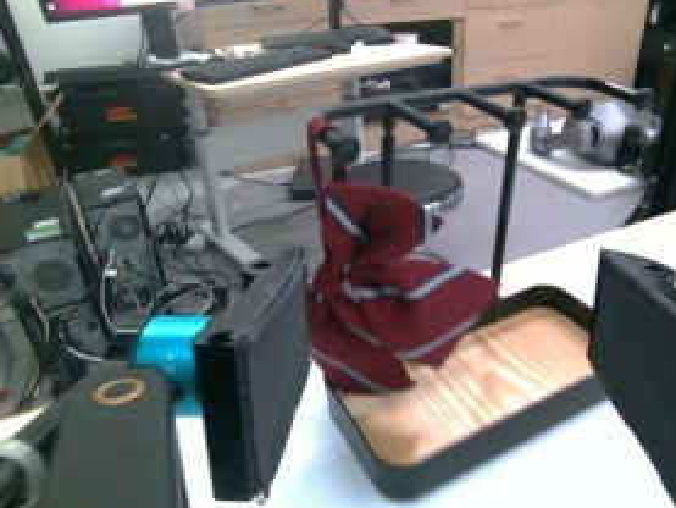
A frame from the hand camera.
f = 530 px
### If I'm looking through this camera, how far away is the cloth at (381, 301)?
The camera is 0.9 feet from the cloth at (381, 301).

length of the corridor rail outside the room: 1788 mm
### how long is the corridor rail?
The corridor rail is 1788 mm long.

### How far would I have to move to get from the spot at pixel (379, 47) to the spot at pixel (133, 238) in a straight line?
Approximately 3.1 feet.

### Let me know the depth of the tray at (457, 450).
Roughly 0.9 feet from the viewpoint.

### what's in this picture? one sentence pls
A dark red striped bow tie hangs from a black rack with a wood-bottomed tray, seen between two black gripper jaws in a cluttered room.

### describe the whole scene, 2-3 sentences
A black rack with several pegs and a wood-bottomed tray stands on a white table, with a dark red striped bow tie hanging from one peg. Black gripper jaws show at the left and right, with a bright blue part by the left one. Behind are a desk, wooden drawers, computer towers and lots of loose cables on a grey floor.

